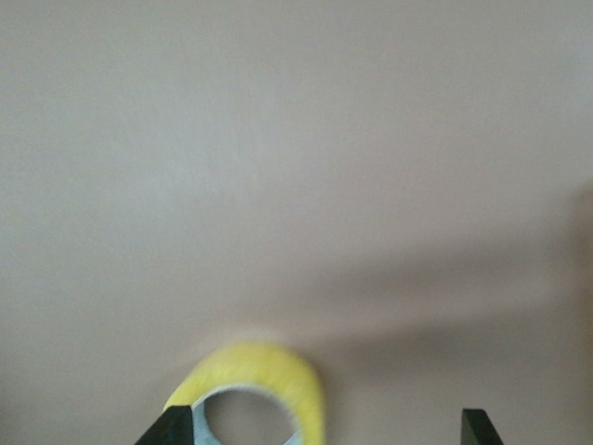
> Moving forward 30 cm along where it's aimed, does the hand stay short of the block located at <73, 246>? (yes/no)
I can't tell, because I don't see any block.
